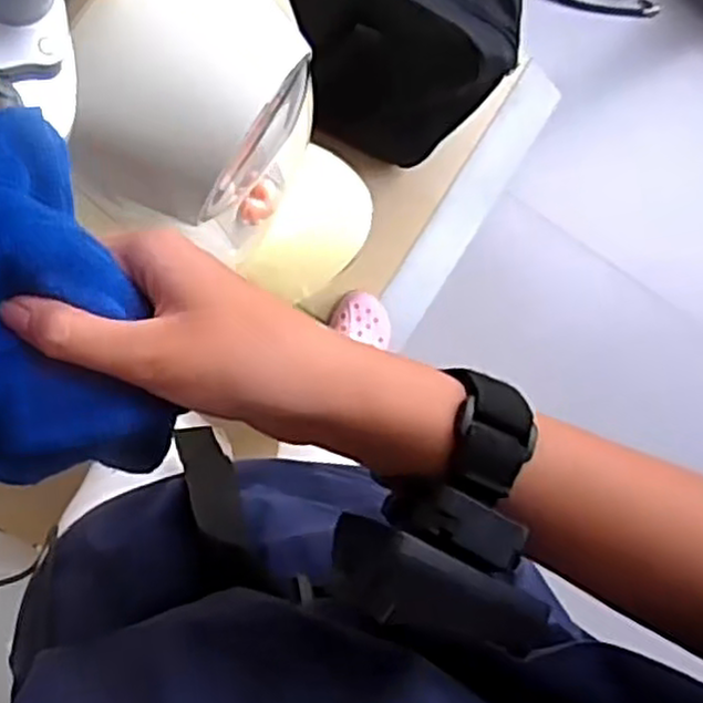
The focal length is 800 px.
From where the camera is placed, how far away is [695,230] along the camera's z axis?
191.1cm

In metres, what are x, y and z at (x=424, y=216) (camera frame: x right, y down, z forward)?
(0.115, -0.236, 1.452)

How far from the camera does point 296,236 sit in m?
1.073

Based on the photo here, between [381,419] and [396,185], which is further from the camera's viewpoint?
[396,185]

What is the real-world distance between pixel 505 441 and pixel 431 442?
0.024 meters

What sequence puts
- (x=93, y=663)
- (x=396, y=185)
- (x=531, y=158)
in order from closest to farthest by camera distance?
(x=93, y=663)
(x=396, y=185)
(x=531, y=158)

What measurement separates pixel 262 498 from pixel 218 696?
176mm

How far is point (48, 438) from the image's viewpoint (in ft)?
0.873

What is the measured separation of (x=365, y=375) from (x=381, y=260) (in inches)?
46.96

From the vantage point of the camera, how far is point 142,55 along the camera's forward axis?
55.1 cm

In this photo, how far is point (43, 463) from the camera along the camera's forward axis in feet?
0.921

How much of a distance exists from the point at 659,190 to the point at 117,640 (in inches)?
69.87

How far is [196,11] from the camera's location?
0.557 metres

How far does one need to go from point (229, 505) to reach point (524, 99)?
3.930 ft

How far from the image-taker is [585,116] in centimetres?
180.0

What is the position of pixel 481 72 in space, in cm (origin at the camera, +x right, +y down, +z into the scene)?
(16.5, -37.9, 114.6)

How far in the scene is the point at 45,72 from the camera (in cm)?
30.1

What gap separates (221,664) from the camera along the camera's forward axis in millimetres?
296

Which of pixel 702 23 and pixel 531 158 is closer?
pixel 702 23

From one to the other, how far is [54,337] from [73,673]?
0.140 metres

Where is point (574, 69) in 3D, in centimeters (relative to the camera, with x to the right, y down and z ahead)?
(43.2, -57.3, 174.9)

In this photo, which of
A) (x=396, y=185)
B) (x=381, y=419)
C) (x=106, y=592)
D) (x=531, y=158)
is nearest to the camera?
(x=381, y=419)

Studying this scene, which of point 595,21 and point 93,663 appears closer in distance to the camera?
point 93,663
